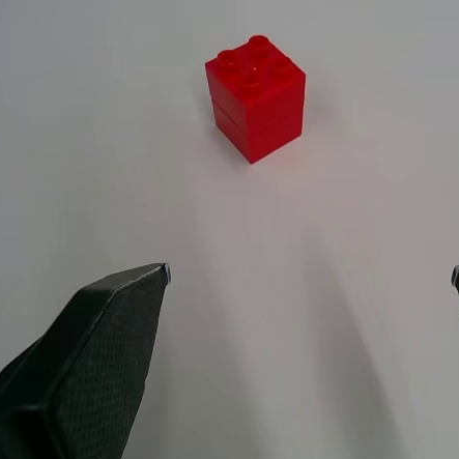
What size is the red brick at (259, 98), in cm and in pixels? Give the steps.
Physical size ≈ 4.7 cm
Edge pixels: (231, 50), (286, 143)
Apparent size = sqrt((286 - 231)^2 + (143 - 50)^2) = 108 px
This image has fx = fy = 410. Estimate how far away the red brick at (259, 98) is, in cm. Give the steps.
Distance from the camera = focal length * physical size / apparent size = 410 * 4.7 / 108 = 17.8 cm
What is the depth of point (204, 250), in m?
0.174
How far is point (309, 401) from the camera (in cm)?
14.6
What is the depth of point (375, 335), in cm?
15.6
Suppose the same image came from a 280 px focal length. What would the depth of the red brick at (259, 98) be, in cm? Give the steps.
Distance from the camera = focal length * physical size / apparent size = 280 * 4.7 / 108 = 12.2 cm
